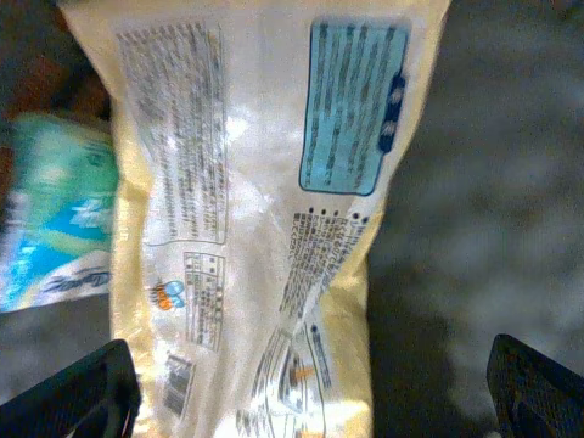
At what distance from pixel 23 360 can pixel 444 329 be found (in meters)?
0.212

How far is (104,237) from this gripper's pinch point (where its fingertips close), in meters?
0.099

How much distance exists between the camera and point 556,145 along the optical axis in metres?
0.142

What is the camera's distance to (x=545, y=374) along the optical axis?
71 millimetres

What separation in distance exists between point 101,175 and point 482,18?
149 millimetres

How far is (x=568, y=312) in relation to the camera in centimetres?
14.7

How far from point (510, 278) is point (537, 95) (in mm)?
70

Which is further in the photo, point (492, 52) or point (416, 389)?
point (416, 389)

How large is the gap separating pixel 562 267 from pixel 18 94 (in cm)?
20.6

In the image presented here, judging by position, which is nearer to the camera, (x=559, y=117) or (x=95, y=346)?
(x=559, y=117)

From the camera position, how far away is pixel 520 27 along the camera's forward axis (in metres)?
0.139

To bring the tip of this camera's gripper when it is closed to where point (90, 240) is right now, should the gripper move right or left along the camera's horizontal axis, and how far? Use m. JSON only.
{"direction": "left", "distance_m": 0.079}

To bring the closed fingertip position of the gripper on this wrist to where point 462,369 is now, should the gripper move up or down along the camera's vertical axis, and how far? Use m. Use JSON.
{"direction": "down", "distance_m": 0.029}

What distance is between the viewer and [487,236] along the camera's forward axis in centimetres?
15.1

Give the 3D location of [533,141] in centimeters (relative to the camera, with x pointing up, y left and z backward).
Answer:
(2.9, -9.1, -14.3)

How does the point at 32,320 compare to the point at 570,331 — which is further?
the point at 32,320

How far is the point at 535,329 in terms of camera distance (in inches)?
5.94

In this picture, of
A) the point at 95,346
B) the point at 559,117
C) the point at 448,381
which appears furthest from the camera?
the point at 95,346

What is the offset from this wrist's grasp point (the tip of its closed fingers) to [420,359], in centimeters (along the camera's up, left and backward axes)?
(-2.5, -5.0, -6.8)

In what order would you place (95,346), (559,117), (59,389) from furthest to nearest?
(95,346)
(559,117)
(59,389)

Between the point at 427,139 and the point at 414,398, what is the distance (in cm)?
10.9

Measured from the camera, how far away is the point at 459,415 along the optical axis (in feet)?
0.531

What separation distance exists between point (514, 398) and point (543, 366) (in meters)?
0.014

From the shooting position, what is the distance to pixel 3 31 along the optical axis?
0.399 ft

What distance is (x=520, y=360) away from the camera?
0.079 metres

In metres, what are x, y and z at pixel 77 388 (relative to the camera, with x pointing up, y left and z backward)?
(-0.032, 0.040, -0.075)

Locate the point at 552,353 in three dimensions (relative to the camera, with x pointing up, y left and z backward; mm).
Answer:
(-53, -104, -150)
